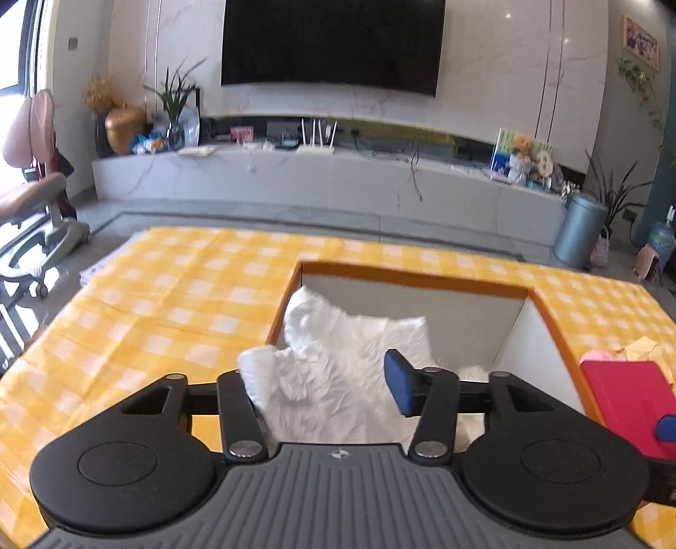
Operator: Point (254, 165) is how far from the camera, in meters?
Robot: roughly 1.560 meters
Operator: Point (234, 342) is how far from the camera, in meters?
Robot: roughly 0.323 meters
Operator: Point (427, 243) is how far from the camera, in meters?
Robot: roughly 1.442 meters
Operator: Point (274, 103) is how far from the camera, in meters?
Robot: roughly 1.583 meters
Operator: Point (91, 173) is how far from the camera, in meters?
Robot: roughly 1.717 meters
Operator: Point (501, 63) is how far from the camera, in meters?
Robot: roughly 1.281 meters
